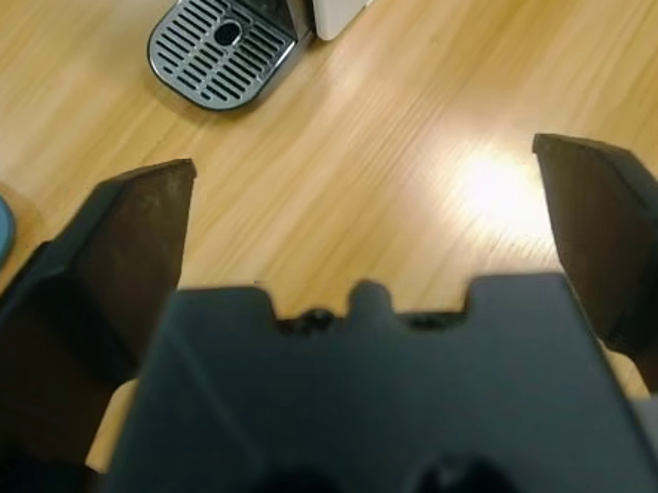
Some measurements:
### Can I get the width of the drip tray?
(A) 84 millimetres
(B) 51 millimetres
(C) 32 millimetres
A

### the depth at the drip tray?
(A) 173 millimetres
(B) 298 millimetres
B

